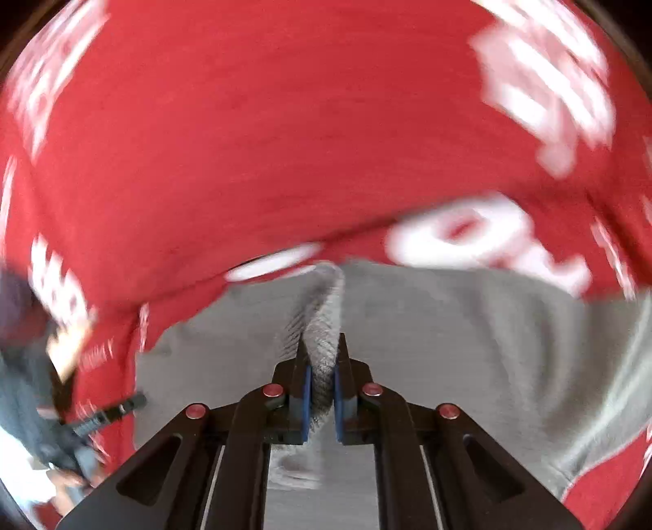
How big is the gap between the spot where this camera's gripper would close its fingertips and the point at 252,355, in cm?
7.9

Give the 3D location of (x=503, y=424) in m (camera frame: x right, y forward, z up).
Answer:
(0.105, 0.096, -0.084)

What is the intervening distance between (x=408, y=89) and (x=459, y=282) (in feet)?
0.45

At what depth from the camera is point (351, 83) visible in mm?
124

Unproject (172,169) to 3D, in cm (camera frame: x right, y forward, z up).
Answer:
(-11.2, 15.6, 8.2)

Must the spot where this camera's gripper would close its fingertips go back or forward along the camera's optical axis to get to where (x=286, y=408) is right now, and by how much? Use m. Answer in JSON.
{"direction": "back", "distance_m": 0.056}

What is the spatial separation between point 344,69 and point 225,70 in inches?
2.84

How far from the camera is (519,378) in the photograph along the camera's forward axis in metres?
0.10

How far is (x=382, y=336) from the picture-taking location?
0.15 metres

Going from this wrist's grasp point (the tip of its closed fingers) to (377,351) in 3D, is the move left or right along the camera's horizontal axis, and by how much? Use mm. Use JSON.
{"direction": "right", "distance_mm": 34}

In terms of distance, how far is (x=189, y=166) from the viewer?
0.15 meters

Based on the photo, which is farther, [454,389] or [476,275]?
[476,275]

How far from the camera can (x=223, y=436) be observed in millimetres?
62

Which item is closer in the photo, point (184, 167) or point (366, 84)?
point (366, 84)

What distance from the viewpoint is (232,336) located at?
0.20 meters

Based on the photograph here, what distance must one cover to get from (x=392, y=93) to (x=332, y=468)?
0.23 meters

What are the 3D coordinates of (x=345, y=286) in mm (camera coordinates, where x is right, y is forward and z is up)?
(18, 172, -7)

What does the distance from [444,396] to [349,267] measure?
0.11m

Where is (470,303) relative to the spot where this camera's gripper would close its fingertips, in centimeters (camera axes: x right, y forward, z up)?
(10.4, 2.1, 1.8)

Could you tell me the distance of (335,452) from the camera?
12.2 centimetres

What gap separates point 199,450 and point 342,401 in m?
0.05

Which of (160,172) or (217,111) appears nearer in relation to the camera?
(217,111)

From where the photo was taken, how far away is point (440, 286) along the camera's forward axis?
0.16m

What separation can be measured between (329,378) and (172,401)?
0.682 ft

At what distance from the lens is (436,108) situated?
0.13 meters
